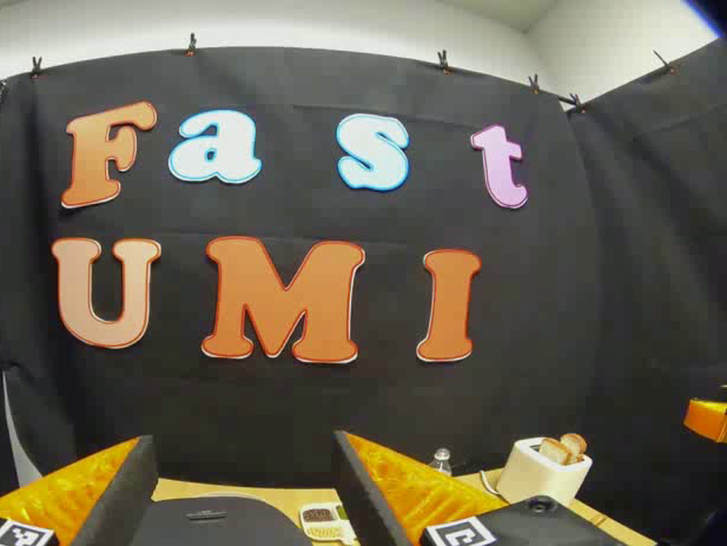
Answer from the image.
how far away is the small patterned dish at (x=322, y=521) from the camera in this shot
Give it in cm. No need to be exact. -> Approx. 62 cm
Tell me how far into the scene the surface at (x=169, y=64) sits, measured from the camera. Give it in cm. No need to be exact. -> Approx. 84 cm
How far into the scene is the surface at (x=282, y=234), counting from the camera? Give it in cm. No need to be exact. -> Approx. 86 cm
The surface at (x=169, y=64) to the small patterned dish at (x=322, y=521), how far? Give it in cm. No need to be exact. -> Approx. 139 cm
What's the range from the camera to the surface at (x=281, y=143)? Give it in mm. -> Approx. 885 mm
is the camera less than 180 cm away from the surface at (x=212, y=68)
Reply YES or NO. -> YES
